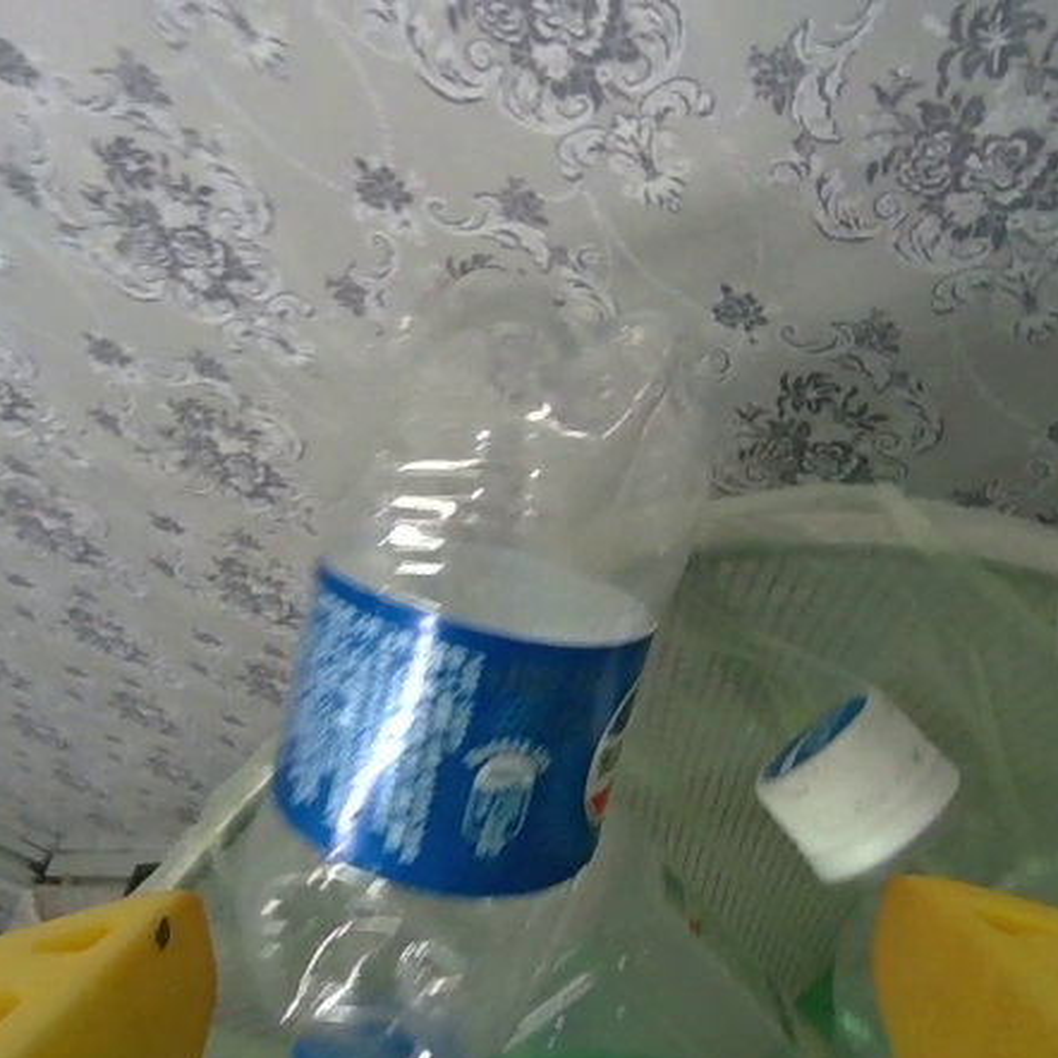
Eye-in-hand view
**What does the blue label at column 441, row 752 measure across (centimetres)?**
5.0 cm.

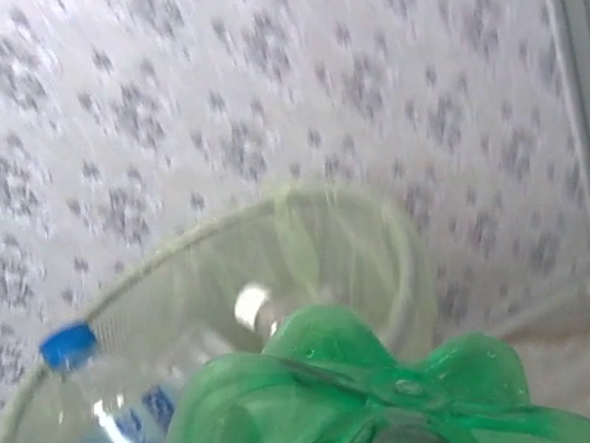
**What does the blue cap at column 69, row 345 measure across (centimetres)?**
3.2 cm.

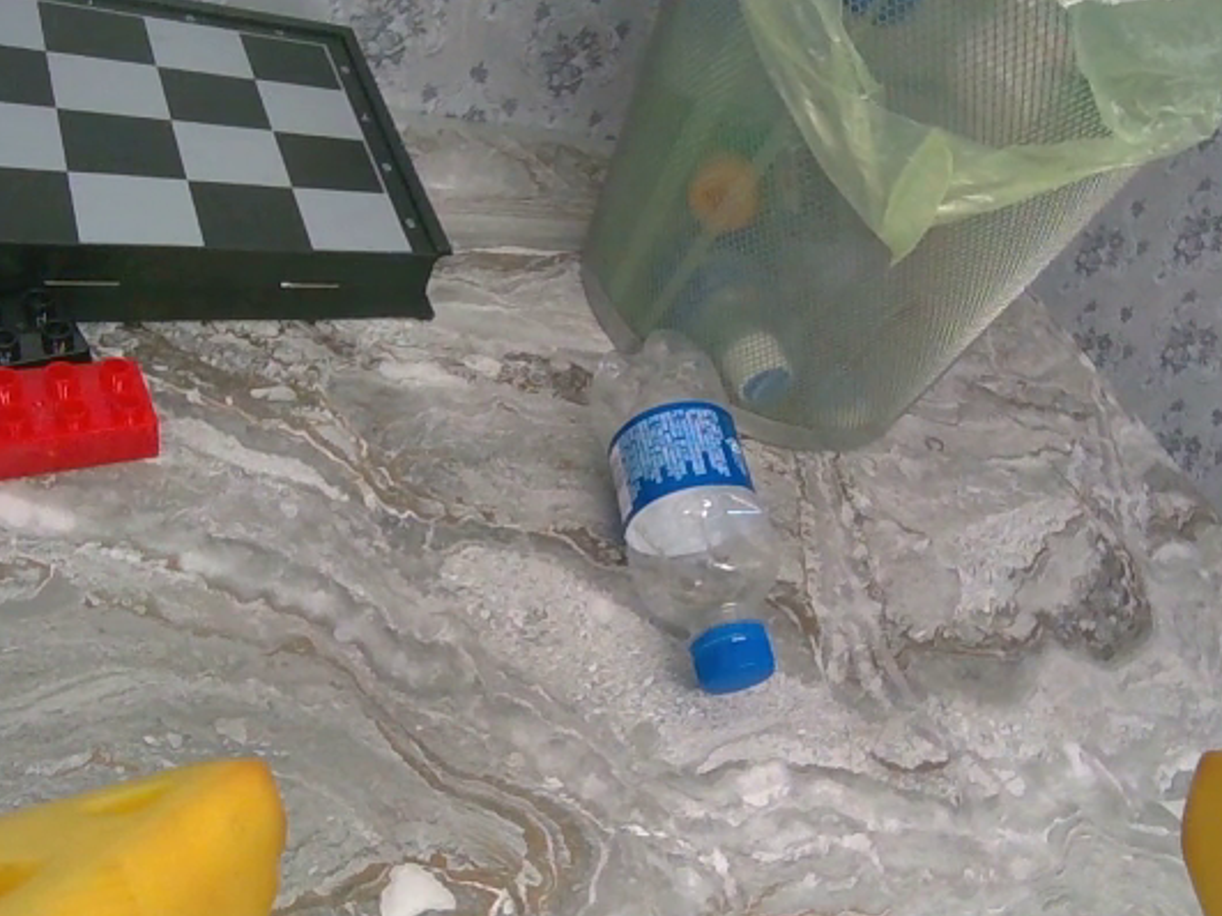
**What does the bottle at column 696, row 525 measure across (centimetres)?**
5.5 cm.

